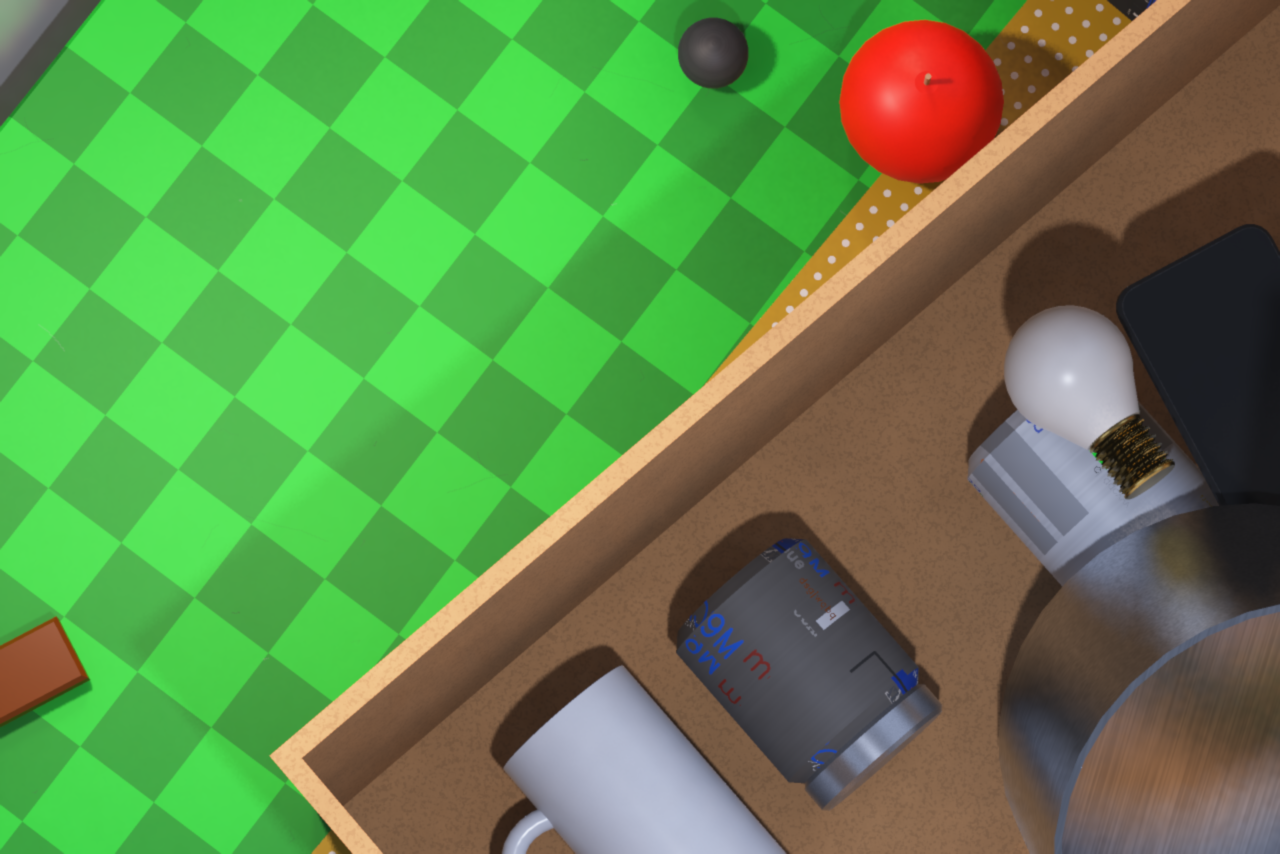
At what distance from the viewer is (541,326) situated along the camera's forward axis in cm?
182.6

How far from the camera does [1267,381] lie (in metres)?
1.732

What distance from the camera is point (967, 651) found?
179.8 centimetres

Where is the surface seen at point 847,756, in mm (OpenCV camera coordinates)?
(85, 135, 1724)

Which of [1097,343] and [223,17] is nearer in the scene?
[1097,343]

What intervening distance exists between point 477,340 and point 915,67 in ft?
0.736

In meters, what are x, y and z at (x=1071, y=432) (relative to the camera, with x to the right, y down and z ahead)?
(0.175, 0.002, 1.704)

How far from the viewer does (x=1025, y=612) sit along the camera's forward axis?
1801mm

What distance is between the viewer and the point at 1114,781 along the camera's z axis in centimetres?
173.7

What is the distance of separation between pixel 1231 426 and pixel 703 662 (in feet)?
0.783

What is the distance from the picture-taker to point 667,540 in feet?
5.927

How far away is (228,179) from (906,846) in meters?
0.413

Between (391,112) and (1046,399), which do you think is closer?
(1046,399)

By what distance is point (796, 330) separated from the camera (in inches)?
63.05

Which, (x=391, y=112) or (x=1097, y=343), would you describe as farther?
(x=391, y=112)

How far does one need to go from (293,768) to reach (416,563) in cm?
24.8

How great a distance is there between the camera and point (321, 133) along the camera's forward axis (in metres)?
1.841
